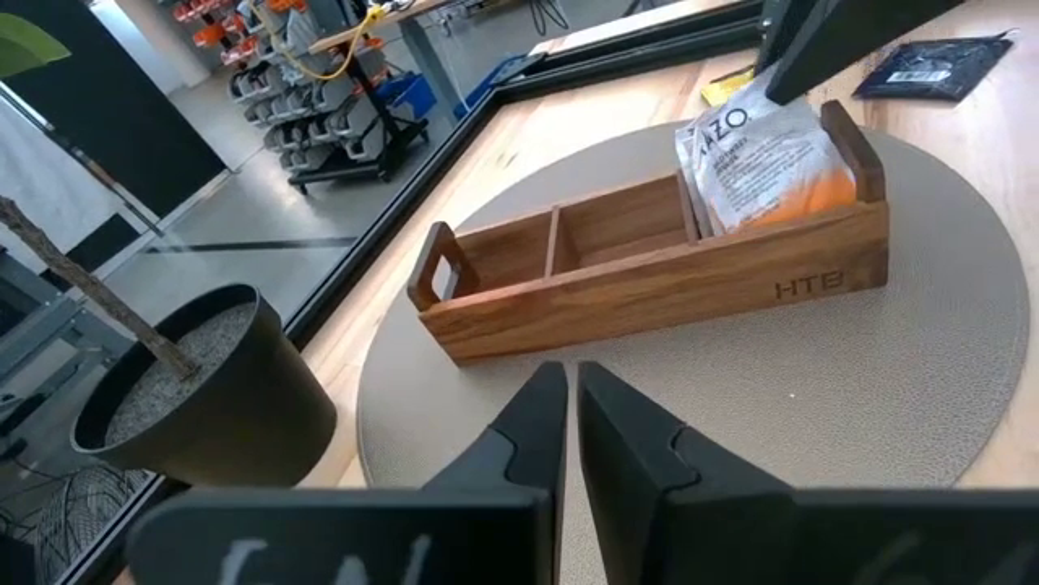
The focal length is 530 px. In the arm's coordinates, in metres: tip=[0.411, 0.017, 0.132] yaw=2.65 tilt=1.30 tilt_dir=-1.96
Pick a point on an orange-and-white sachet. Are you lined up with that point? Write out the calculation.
Orange-and-white sachet: at (763, 155)
Where the gripper would land if lowered straight down: below the image
Gap right in the image: about 0.088 m
Gap up in the image: about 0.150 m
Image right, in the arm's axes = (cos(yaw), sin(yaw)) = (cos(2.65), sin(2.65)) = (-0.882, 0.472)
Image up, in the arm's axes = (-sin(yaw), cos(yaw)) = (-0.472, -0.882)
Move = gap right * image right + gap up * image up = 0.088 * (-0.882, 0.472) + 0.150 * (-0.472, -0.882) = (-0.148, -0.091) m
Target = tip + move = (0.411, 0.017) + (-0.148, -0.091) = (0.263, -0.074) m
Length of the move = sqrt((-0.148)^2 + (-0.091)^2) = 0.174 m
Lined up (within 0.02 m)? 0.174 >= 0.02, so no
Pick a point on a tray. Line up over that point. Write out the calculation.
Tray: at (651, 278)
Where the gripper would land if lowered straight down: below the image
Gap right in the image: about 0.025 m
Gap up in the image: about 0.144 m
Image right, in the arm's axes = (cos(yaw), sin(yaw)) = (cos(2.65), sin(2.65)) = (-0.882, 0.472)
Image up, in the arm's axes = (-sin(yaw), cos(yaw)) = (-0.472, -0.882)
Move = gap right * image right + gap up * image up = 0.025 * (-0.882, 0.472) + 0.144 * (-0.472, -0.882) = (-0.090, -0.115) m
Target = tip + move = (0.411, 0.017) + (-0.090, -0.115) = (0.321, -0.098) m
Length of the move = sqrt((-0.090)^2 + (-0.115)^2) = 0.146 m
Lined up to begin with (within 0.02 m)? 0.146 >= 0.02, so no
